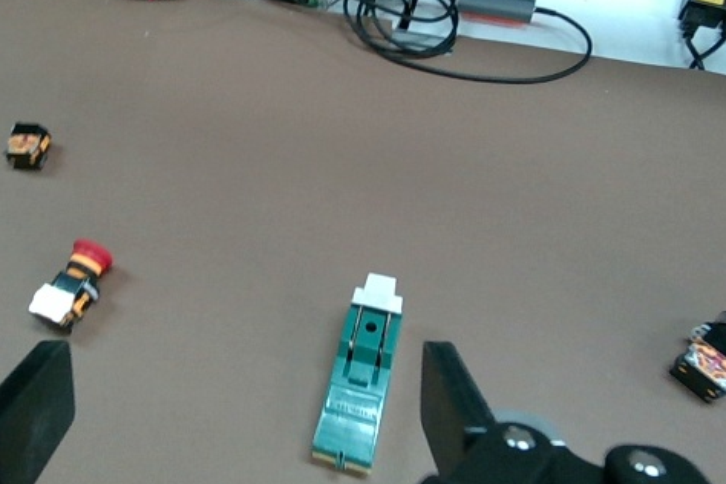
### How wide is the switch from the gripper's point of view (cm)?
Roughly 4cm.

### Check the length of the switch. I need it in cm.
Roughly 14cm.

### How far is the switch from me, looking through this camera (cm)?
Roughly 44cm.

